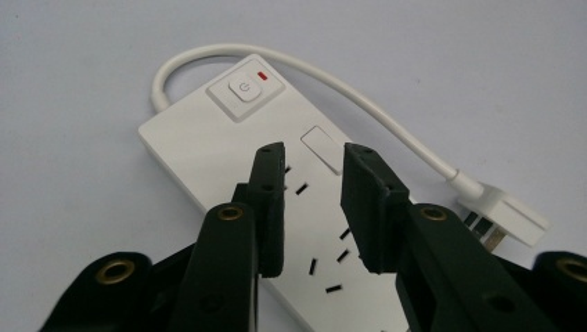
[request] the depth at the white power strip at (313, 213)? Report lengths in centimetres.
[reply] About 15.1 centimeters
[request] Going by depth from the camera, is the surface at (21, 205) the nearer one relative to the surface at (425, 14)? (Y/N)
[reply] Y
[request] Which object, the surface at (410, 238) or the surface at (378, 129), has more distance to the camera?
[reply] The surface at (378, 129)
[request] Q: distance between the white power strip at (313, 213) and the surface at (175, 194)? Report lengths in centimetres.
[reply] About 8.0 centimeters
